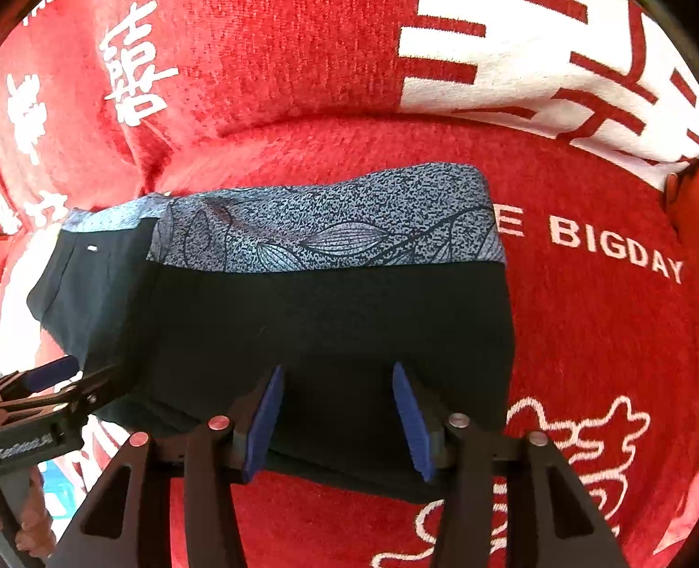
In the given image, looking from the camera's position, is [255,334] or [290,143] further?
[290,143]

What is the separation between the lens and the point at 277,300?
14.0 centimetres

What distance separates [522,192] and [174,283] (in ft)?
0.83

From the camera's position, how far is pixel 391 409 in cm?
11.2

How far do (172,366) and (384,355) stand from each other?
124 mm

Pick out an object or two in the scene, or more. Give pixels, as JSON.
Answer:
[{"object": "red plush blanket", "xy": [595, 329]}]

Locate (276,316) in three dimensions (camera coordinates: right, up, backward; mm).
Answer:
(-37, -16, -138)

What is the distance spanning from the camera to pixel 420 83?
0.519 ft

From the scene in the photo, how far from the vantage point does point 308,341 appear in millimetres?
129

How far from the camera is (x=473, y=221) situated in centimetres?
12.7

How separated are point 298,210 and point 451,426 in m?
0.13

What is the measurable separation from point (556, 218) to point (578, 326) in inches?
3.16

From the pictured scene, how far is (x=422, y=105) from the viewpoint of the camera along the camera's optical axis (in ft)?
0.60

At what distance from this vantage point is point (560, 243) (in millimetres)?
155

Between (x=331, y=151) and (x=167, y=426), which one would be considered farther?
(x=331, y=151)

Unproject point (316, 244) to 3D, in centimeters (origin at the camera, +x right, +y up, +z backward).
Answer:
(-1.6, 2.0, -14.2)

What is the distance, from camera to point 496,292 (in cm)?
12.2

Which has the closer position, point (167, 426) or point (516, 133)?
point (167, 426)
